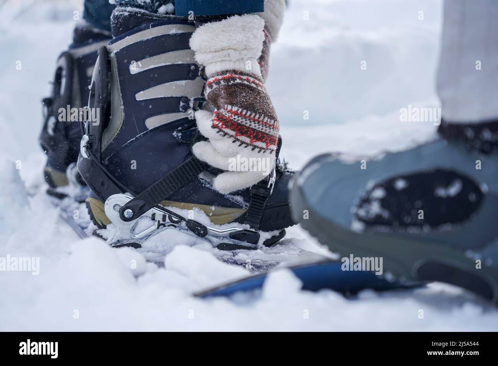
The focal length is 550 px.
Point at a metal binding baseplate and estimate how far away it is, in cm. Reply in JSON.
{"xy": [168, 222], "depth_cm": 75.2}
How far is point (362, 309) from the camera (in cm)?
52.4
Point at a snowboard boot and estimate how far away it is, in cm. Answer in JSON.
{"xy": [163, 144], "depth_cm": 75.4}
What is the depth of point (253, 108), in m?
0.691
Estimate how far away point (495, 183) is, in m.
0.487
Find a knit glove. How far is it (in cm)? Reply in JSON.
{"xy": [235, 102], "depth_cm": 68.3}
